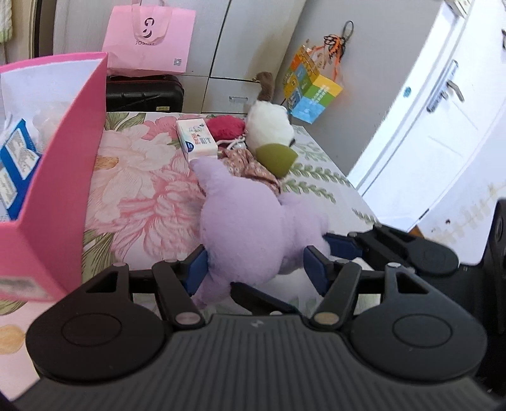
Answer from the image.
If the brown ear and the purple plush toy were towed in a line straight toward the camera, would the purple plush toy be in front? yes
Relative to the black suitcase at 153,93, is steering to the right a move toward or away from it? away from
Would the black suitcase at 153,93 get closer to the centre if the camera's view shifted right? no
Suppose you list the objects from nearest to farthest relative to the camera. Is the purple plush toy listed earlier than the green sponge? yes
